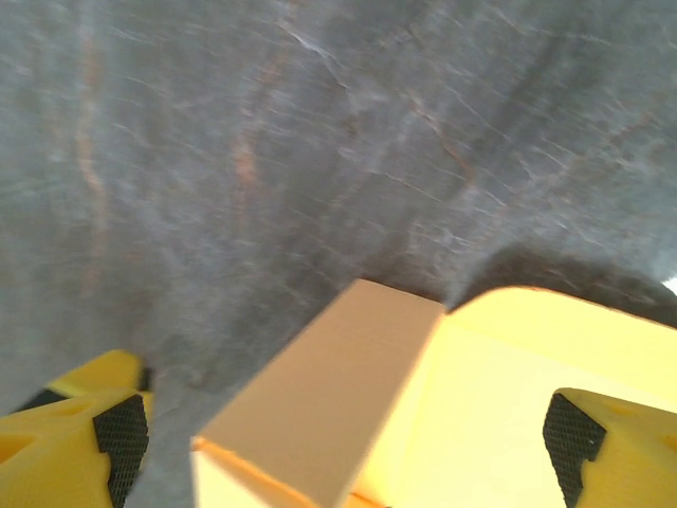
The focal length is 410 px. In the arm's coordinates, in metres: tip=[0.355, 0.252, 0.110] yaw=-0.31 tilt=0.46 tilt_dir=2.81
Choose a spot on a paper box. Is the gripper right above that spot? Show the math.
Paper box: pixel (398, 404)
Where the gripper would land: (444, 251)
Error right in the image ≈ 0.004 m
Error up in the image ≈ -0.024 m
Image right, in the arm's axes = (cos(yaw), sin(yaw)) = (cos(-0.31), sin(-0.31)) = (0.952, -0.305)
Image up, in the arm's axes = (-sin(yaw), cos(yaw)) = (0.305, 0.952)
Move = error right * image right + error up * image up = 0.004 * (0.952, -0.305) + (-0.024) * (0.305, 0.952) = (-0.004, -0.024) m
Target = tip + move = (0.355, 0.252) + (-0.004, -0.024) = (0.351, 0.228) m
Length of the move = sqrt((-0.004)^2 + (-0.024)^2) = 0.024 m
Lined up (within 0.02 m)? 0.024 >= 0.02, so no
